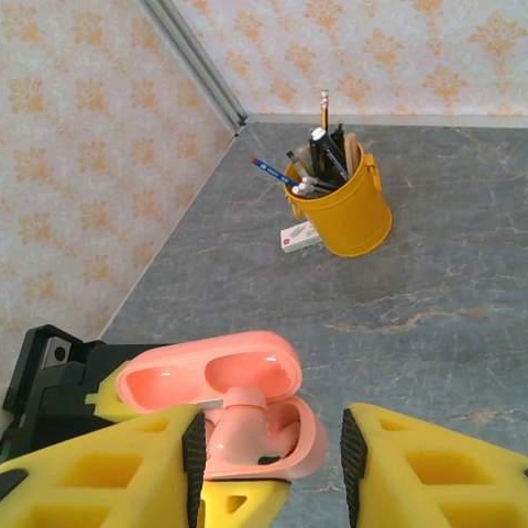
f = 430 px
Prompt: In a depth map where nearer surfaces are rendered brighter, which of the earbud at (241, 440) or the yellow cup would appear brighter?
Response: The earbud

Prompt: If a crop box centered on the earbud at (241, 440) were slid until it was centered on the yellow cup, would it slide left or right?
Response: Right

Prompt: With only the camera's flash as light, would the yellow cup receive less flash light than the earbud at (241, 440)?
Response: Yes

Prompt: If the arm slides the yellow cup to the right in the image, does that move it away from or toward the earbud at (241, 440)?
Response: Away from

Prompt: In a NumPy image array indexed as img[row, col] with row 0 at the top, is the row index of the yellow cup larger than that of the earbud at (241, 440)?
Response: No

